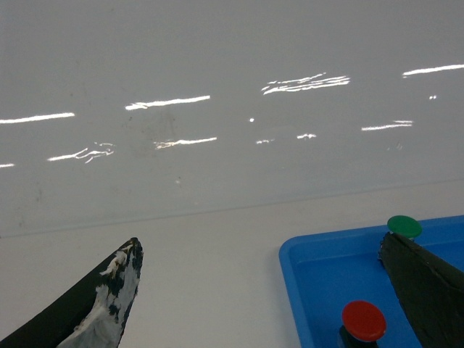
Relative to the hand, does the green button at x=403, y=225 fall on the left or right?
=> right
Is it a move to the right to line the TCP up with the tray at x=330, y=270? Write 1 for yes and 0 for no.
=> 1
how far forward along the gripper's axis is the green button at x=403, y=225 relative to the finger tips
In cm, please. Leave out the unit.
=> 20.9
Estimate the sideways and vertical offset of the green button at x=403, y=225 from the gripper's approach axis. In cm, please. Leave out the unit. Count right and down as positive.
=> [19.9, 16.5]
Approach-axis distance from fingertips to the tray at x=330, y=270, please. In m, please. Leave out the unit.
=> 0.208
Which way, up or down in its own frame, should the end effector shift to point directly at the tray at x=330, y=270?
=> down
